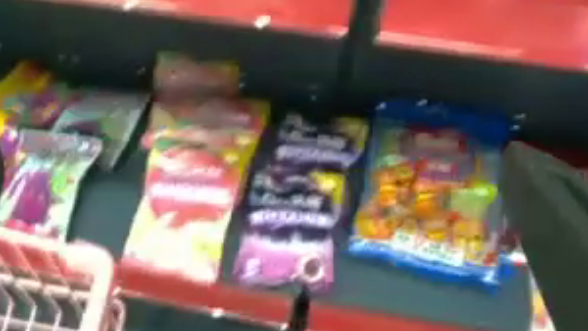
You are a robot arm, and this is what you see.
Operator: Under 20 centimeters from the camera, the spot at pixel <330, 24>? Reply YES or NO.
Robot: NO
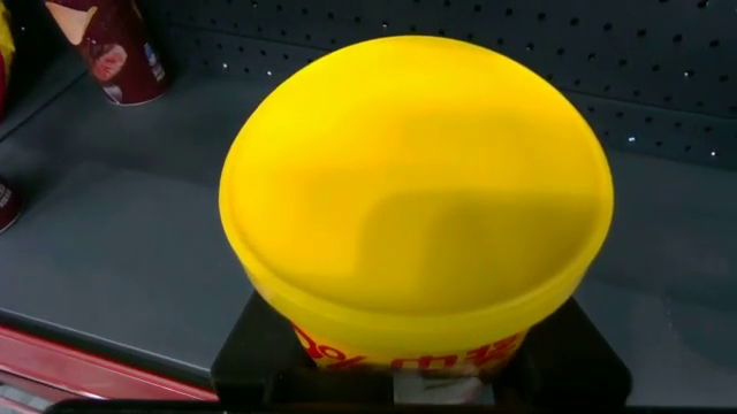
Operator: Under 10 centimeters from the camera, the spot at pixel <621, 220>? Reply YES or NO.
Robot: NO
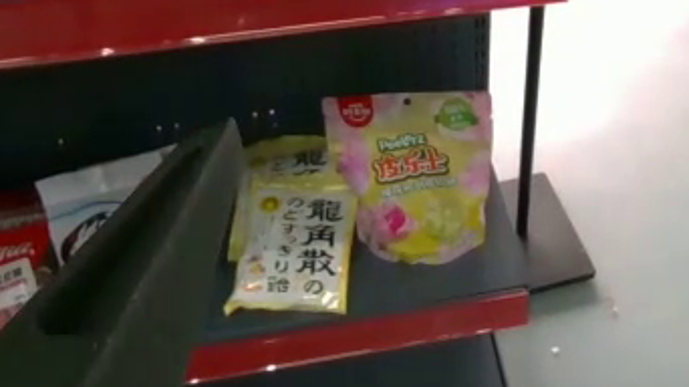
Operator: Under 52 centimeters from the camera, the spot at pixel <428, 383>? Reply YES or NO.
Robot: NO
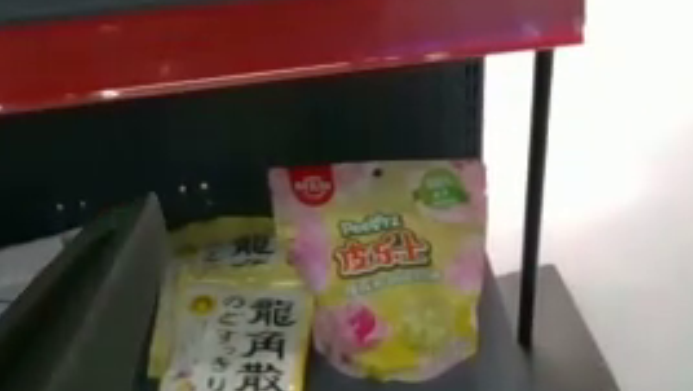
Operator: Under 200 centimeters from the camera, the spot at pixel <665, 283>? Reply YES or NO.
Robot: YES
